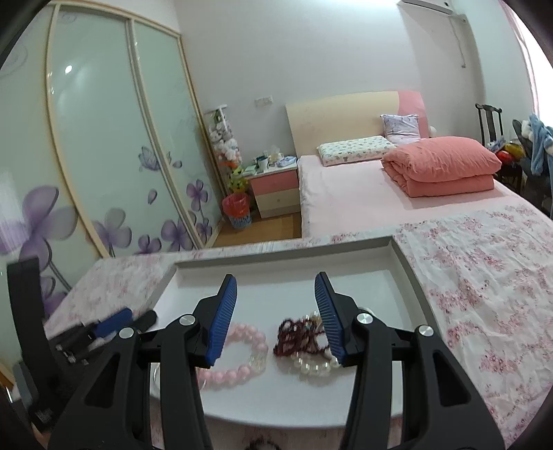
Taking the pink bed @ [363, 187] as the closer one, how much farther is point [313, 130], in m? 0.72
Taking point [353, 314] as the closer one, how much farther is point [255, 111], in m? 1.84
Taking point [378, 184] as the closer one, how much farther is point [348, 140], in m? 0.73
What's the camera depth reading for point [431, 93], in m? 1.54
